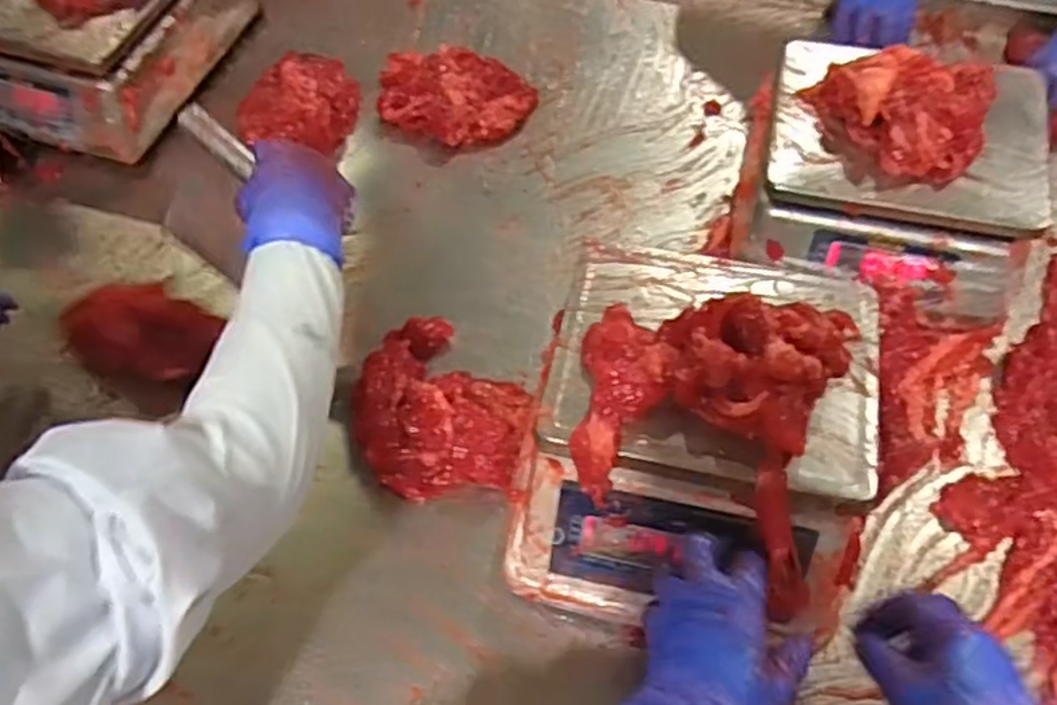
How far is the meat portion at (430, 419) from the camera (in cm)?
66.8
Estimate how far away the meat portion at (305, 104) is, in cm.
86.1
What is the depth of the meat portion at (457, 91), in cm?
86.3
